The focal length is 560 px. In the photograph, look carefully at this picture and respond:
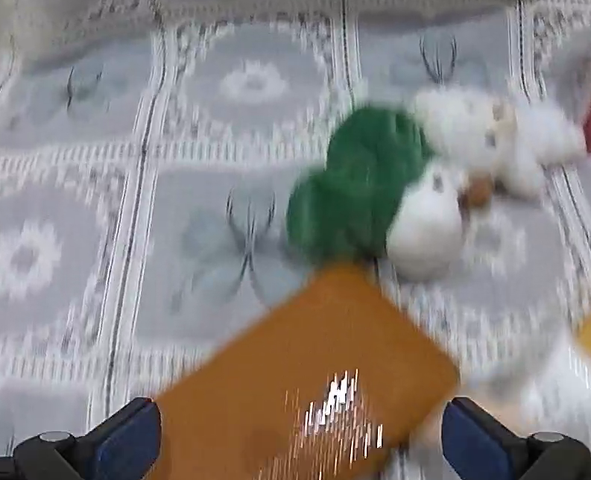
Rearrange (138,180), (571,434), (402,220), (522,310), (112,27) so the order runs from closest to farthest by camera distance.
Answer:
(571,434)
(402,220)
(522,310)
(138,180)
(112,27)

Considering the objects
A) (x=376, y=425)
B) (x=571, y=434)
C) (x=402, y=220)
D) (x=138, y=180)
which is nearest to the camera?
(x=571, y=434)

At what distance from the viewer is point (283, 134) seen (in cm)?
32.5

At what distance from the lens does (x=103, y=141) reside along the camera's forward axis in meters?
0.316

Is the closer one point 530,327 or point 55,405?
point 55,405

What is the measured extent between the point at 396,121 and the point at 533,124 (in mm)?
99

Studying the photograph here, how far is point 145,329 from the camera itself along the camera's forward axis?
0.246 m

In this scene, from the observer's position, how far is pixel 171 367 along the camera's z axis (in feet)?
0.767

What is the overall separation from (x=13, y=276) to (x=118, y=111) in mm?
126

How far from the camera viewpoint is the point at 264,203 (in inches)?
11.61

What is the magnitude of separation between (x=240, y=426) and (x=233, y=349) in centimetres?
3.3

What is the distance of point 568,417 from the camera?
0.590 ft

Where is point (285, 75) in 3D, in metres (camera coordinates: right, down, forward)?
(-0.007, -0.109, 0.357)

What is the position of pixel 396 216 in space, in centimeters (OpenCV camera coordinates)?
(4.3, -1.0, 23.2)

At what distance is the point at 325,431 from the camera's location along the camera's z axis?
0.202 metres

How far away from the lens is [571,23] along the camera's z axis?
0.332 meters

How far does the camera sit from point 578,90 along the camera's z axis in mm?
341

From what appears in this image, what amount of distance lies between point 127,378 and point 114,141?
5.98 inches

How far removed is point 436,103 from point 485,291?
0.338 ft

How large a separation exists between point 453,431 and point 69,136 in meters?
0.286

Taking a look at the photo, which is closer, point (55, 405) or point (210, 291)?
point (55, 405)

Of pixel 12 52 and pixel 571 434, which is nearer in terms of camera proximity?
pixel 571 434

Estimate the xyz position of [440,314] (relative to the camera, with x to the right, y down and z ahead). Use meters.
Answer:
(0.068, 0.034, 0.253)
